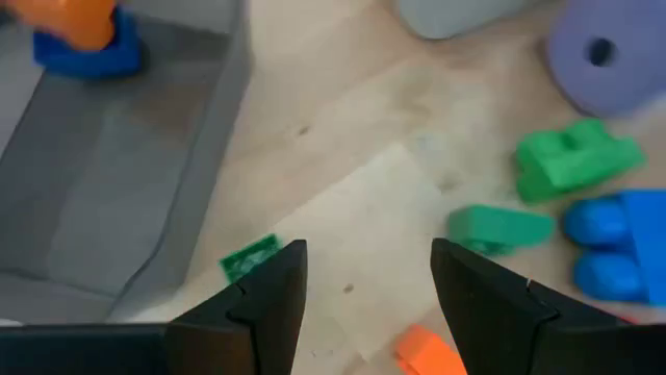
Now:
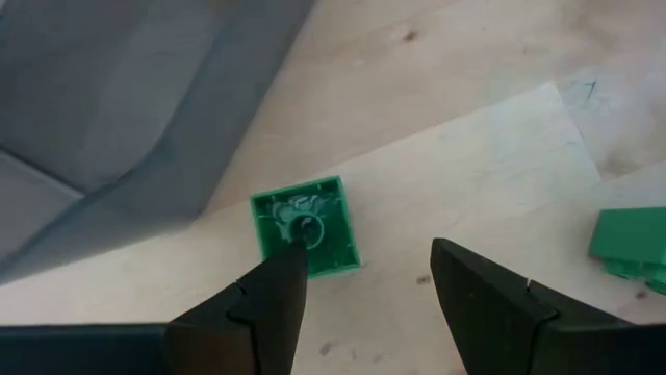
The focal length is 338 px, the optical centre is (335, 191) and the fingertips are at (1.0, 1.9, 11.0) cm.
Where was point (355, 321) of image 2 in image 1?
[309, 329]
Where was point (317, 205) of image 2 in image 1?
[265, 256]
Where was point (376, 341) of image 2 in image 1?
[326, 340]
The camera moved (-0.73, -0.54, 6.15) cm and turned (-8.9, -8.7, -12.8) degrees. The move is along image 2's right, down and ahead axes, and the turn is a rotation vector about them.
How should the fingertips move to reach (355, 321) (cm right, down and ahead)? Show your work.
Same point in image 1: (309, 329)
Lens distortion: small
With the camera's turn undone = (309, 329) rotated by (8.9, 8.7, 12.8) degrees = (337, 268)
Disparity in y = 268 - 321 = -53 px
Pixels from centre = 268 - 191 = 77 px
Depth = (focal length × move down - pixels from centre × move ahead) / disparity = (338 × (-0.54) - 77 × 6.15) / (-53) = (-182.52 - 473.55) / (-53) = -656.07 / (-53) = 12.4 cm
Right of the camera = (x - centre x) × depth / focal length = (355 - 335) × 12.4 / 338 = 0.7 cm
Down from the camera = (y - centre y) × depth / focal length = (321 - 191) × 12.4 / 338 = 4.8 cm
From the fingertips = (right, down, depth) - fingertips = (0.7, 4.8, 12.4) - (1.0, 1.9, 11.0) = (-0.3, 2.9, 1.4) cm
Is that point where the fingertips would close? no
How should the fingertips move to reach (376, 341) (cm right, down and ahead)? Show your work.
Same point in image 1: (326, 340)
Lens distortion: small
With the camera's turn undone = (326, 340) rotated by (8.9, 8.7, 12.8) degrees = (351, 282)
Disparity in y = 282 - 341 = -59 px
Pixels from centre = 282 - 191 = 91 px
Depth = (focal length × move down - pixels from centre × move ahead) / disparity = (338 × (-0.54) - 91 × 6.15) / (-59) = (-182.52 - 559.65) / (-59) = -742.17 / (-59) = 12.6 cm
Right of the camera = (x - centre x) × depth / focal length = (376 - 335) × 12.6 / 338 = 1.5 cm
Down from the camera = (y - centre y) × depth / focal length = (341 - 191) × 12.6 / 338 = 5.6 cm
From the fingertips = (right, down, depth) - fingertips = (1.5, 5.6, 12.6) - (1.0, 1.9, 11.0) = (0.5, 3.7, 1.6) cm
Is that point where the fingertips would close? no
